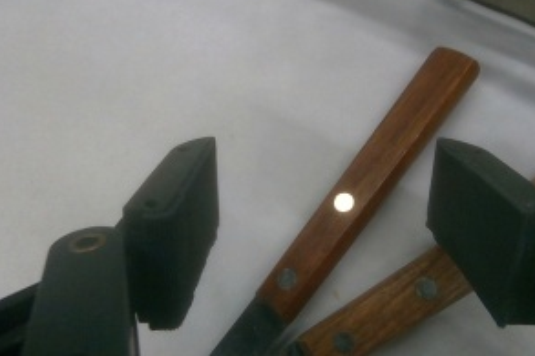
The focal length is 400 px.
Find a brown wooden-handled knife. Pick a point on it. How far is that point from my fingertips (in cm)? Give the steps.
Where the fingertips would meet: pixel (319, 160), depth ≈ 11.2 cm
Brown wooden-handled knife: pixel (446, 77), depth ≈ 12.4 cm
Ahead = object depth − fingertip depth = 12.4 − 11.2 = 1.2 cm
Right of the fingertips ≈ 4.1 cm
Down from the fingertips ≈ -2.5 cm
Straight-line distance = √(ahead² + right² + down²) = √(1.2² + 4.1² + (-2.5)²) = 4.9 cm
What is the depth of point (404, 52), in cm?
14.1
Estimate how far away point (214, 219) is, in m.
0.09
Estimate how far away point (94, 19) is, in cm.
16.6
